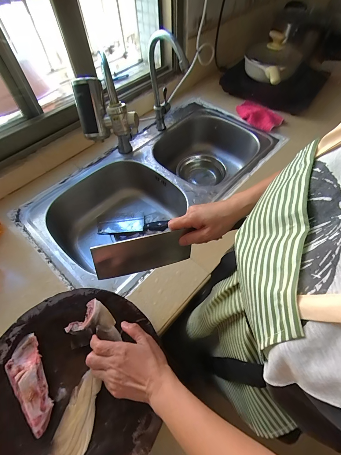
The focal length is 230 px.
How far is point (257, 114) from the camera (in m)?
0.801
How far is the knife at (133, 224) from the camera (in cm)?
77.3
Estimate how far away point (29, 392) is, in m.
0.353
